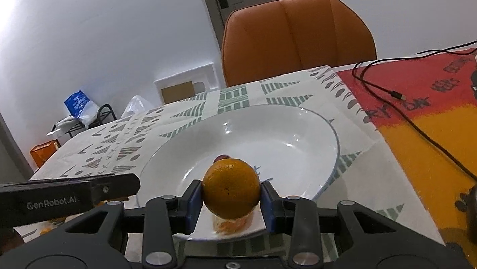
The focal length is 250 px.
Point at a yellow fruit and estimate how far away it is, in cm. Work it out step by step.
Position in the image: (230, 182)
Endpoints: (230, 158), (230, 219)
Apparent size = 219 − 158 = 61 px
Physical size ≈ 3.3 cm
Depth = focal length × physical size / apparent size = 250 × 3.3 / 61 = 13.5 cm
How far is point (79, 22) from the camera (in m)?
1.59
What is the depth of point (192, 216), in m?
0.10
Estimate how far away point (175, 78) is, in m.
1.75
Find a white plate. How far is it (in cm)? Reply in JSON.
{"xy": [292, 147], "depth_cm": 27.3}
